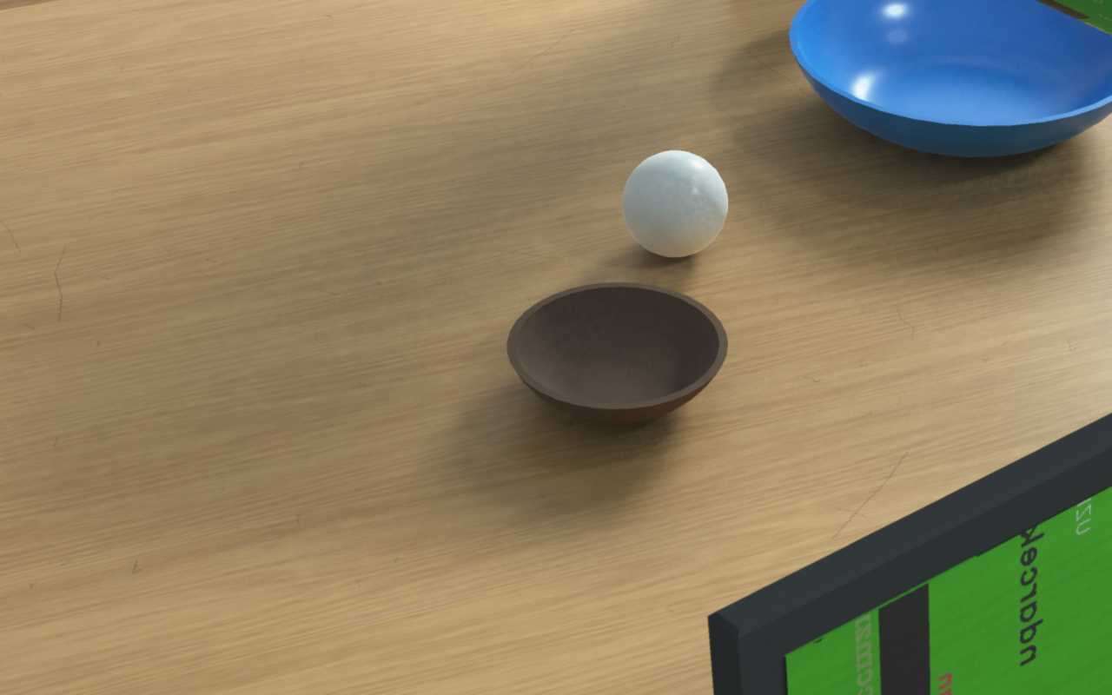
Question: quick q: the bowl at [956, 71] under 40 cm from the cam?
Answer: no

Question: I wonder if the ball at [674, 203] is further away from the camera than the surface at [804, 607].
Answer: yes

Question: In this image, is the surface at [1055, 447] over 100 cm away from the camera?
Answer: no

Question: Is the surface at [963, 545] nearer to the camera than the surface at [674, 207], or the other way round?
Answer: surface at [963, 545]

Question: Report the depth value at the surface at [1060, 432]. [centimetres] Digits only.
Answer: 72.7

